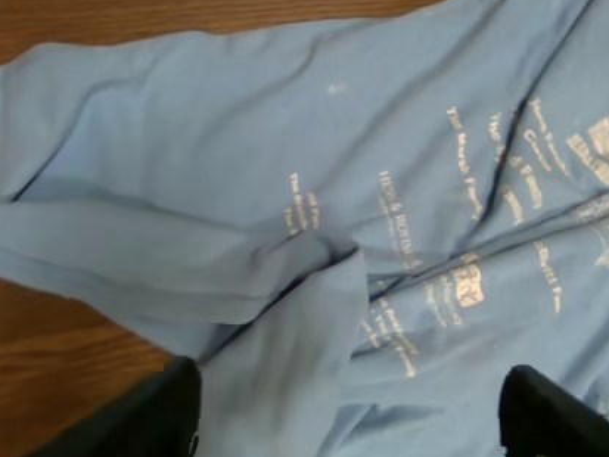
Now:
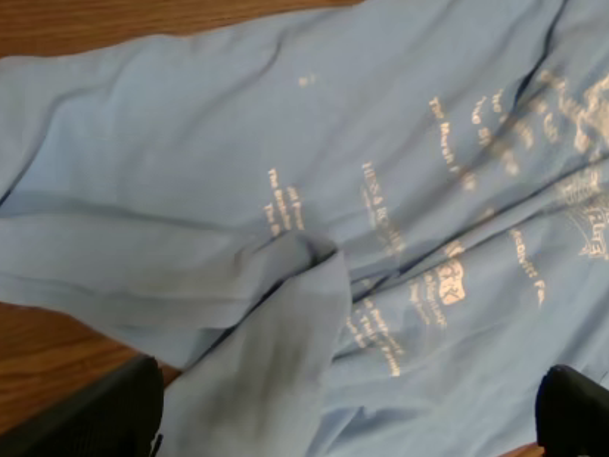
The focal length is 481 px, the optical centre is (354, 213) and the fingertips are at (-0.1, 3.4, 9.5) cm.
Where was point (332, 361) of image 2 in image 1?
[350, 358]
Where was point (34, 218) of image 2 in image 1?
[59, 205]
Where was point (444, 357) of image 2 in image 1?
[459, 359]
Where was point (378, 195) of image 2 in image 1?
[395, 202]
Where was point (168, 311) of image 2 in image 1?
[185, 305]
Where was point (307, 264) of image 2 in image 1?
[326, 262]
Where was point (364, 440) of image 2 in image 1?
[376, 435]
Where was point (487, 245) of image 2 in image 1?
[505, 253]
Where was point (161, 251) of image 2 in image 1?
[179, 245]
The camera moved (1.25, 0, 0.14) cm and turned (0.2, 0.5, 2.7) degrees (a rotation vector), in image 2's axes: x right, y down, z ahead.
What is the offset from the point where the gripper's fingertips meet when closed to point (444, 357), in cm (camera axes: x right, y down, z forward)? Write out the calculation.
Match in image 1: (459, 359)
Lens distortion: small
With the camera's turn undone = (459, 359) rotated by (-0.2, -0.5, -2.7) degrees = (462, 356)
Parallax in x = 462 - 444 = 18 px
Pixels from centre = 462 - 354 = 108 px
Depth = (focal length * move right - pixels from centre * move ahead) / parallax = (481 * 1.25 - 108 * 0.14) / 18 = (601.25 - 15.12) / 18 = 586.13 / 18 = 32.6 cm
Right of the camera = (x - centre x) * depth / focal length = (444 - 354) * 32.6 / 481 = 6.1 cm
Down from the camera = (y - centre y) * depth / focal length = (357 - 213) * 32.6 / 481 = 9.8 cm
Offset = (right, down, depth) - fingertips = (6.1, 9.8, 32.6) - (-0.1, 3.4, 9.5) = (6.2, 6.4, 23.1) cm
Is that point where the fingertips would close? no
